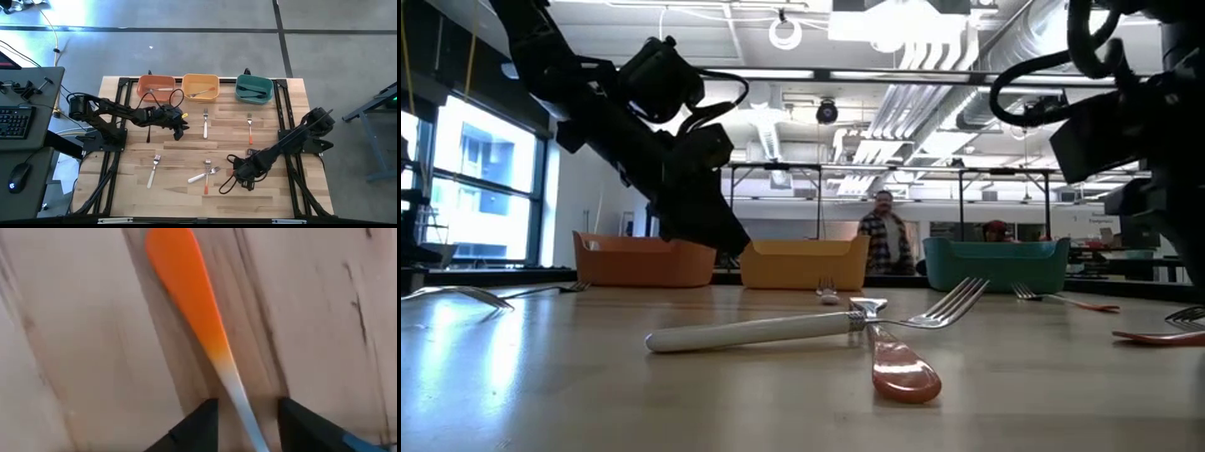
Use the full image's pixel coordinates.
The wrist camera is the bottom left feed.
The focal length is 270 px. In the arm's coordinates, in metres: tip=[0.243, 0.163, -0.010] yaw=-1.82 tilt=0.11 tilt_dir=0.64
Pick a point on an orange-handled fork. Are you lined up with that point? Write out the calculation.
Orange-handled fork: pixel (195, 304)
Spot straight below the gripper: (251, 408)
Gap right in the picture: about -0.021 m
Gap up in the picture: about 0.042 m
Picture right, in the arm's axes = (cos(yaw), sin(yaw)) = (cos(-1.82), sin(-1.82)) = (-0.247, -0.969)
Picture up, in the arm's axes = (-sin(yaw), cos(yaw)) = (0.969, -0.247)
Move = gap right * picture right + gap up * picture up = -0.021 * (-0.247, -0.969) + 0.042 * (0.969, -0.247) = (0.046, 0.010) m
Target = tip + move = (0.243, 0.163) + (0.046, 0.010) = (0.289, 0.173) m
Distance to move = sqrt(0.046^2 + 0.010^2) = 0.047 m
Lined up (within 0.02 m)? 0.047 >= 0.02, so no
